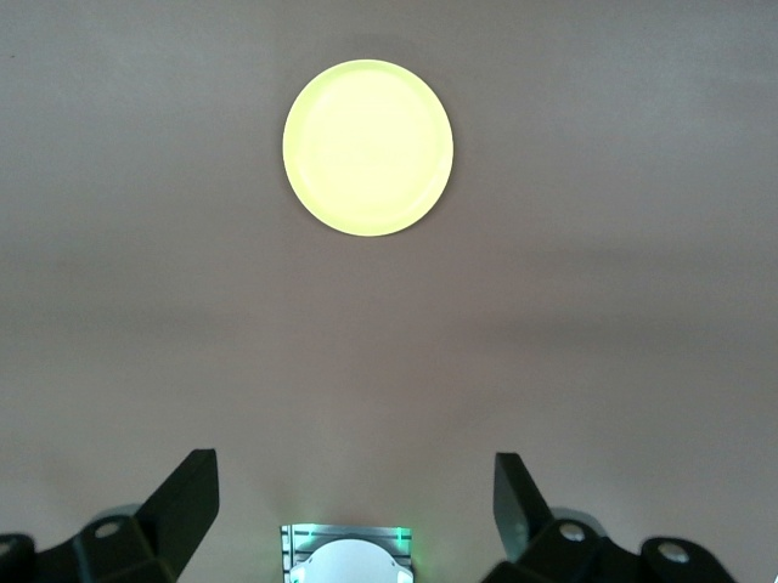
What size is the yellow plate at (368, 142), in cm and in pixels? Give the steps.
True span ≈ 18.5 cm
Edge pixels: (368, 60), (368, 235)
Span in pixels = 235 − 60 = 175 px
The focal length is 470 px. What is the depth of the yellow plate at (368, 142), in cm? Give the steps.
Depth = focal length × true span ÷ span in pixels = 470 × 18.5 ÷ 175 = 49.7 cm
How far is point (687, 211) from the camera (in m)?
0.54
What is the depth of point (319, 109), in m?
0.51
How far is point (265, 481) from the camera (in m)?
0.67
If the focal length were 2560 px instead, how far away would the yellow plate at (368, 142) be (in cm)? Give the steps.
Depth = focal length × true span ÷ span in pixels = 2560 × 18.5 ÷ 175 = 270.6 cm
